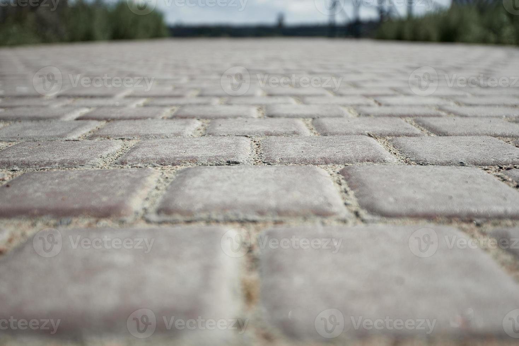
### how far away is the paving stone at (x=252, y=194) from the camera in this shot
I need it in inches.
24.4

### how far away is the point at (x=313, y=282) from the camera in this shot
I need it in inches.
18.4

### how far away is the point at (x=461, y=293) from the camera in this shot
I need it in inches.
18.0

